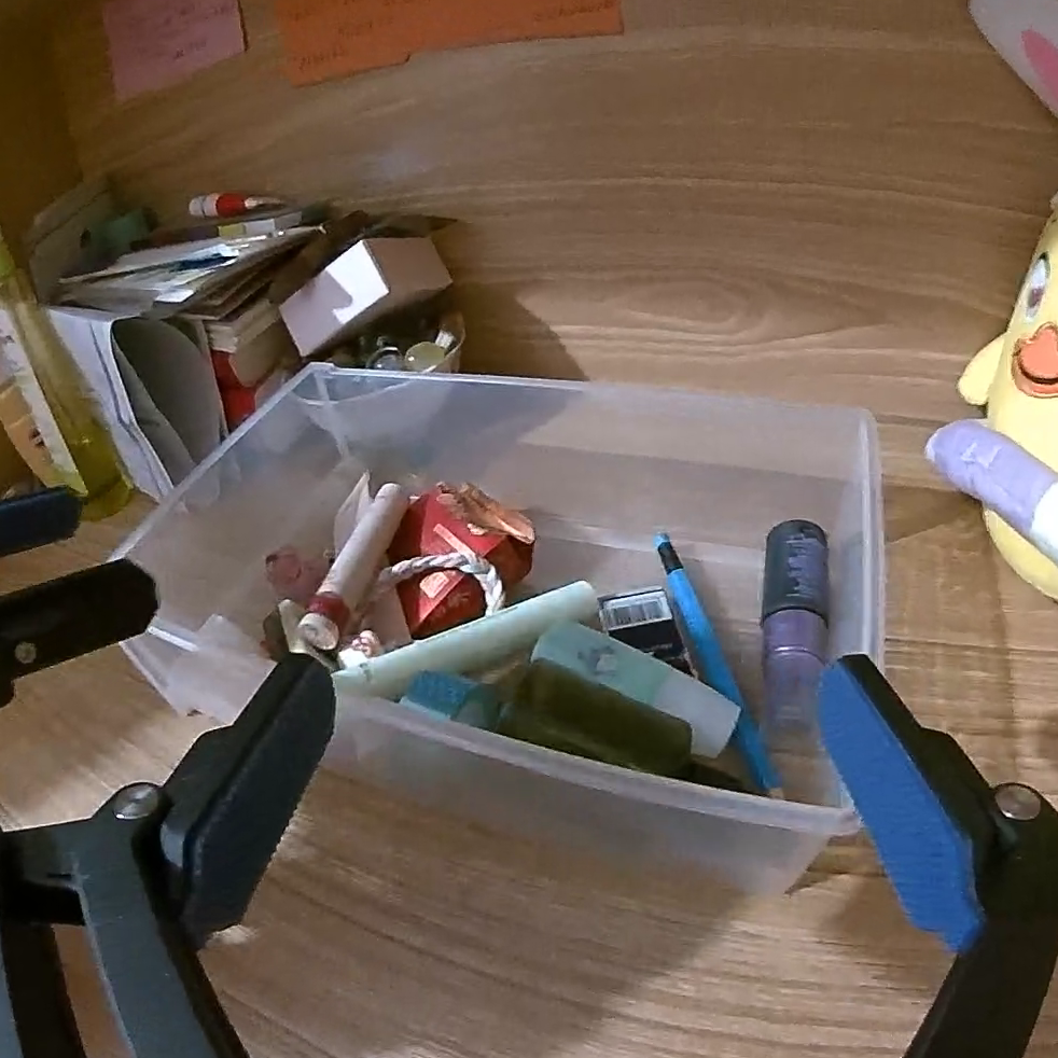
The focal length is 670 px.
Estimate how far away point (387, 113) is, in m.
0.329
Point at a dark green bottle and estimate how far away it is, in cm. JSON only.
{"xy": [569, 713], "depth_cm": 18.6}
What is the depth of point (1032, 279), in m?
0.218
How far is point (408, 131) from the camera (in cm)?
33.3
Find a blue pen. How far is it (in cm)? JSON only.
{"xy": [712, 665], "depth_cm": 23.0}
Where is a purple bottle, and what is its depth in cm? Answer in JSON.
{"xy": [796, 547], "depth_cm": 24.4}
